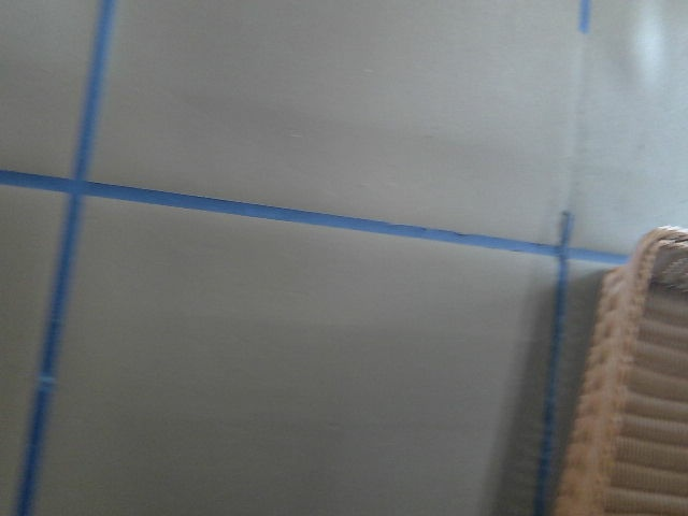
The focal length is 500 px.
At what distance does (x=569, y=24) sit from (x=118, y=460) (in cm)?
52.6

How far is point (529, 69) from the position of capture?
450mm

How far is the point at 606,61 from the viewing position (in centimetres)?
47.3

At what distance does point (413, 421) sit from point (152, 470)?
20.0 cm

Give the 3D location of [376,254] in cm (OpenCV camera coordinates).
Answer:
(2.6, -0.5, 40.6)

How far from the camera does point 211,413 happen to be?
0.37m

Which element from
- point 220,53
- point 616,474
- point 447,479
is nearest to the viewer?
point 220,53

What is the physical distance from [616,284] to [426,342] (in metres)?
0.17

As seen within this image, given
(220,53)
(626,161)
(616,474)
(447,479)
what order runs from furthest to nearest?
(626,161), (616,474), (447,479), (220,53)

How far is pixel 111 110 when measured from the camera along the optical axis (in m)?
0.36

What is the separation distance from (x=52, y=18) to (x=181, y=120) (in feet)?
0.36

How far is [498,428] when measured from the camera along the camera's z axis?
420 millimetres

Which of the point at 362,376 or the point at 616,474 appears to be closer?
the point at 362,376

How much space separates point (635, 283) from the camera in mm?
392

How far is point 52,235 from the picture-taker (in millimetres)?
343

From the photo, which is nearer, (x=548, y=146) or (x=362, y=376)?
(x=362, y=376)

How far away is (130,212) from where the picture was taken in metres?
0.36

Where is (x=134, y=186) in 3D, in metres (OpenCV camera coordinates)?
(-0.150, -0.053, 0.359)

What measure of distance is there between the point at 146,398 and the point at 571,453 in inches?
13.50

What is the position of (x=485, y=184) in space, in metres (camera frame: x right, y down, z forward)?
(0.122, -0.066, 0.434)

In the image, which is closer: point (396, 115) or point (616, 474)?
point (396, 115)

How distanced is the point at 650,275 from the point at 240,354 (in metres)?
0.37

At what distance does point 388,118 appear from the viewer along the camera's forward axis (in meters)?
0.41
